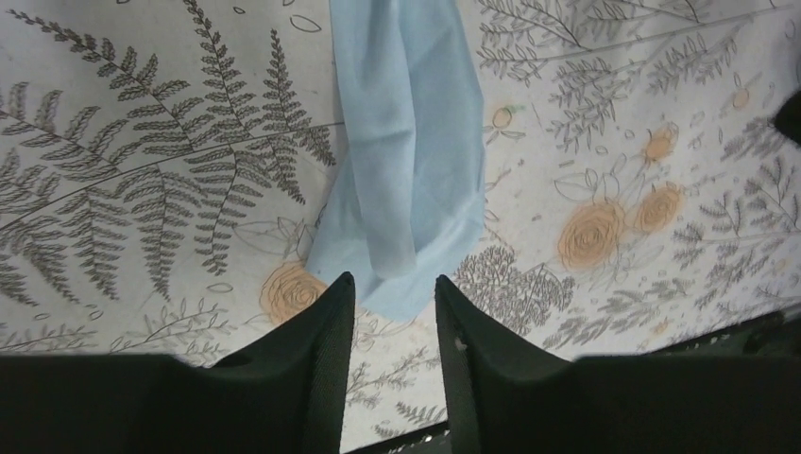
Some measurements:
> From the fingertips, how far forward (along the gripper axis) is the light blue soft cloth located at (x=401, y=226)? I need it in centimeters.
2.0 cm.
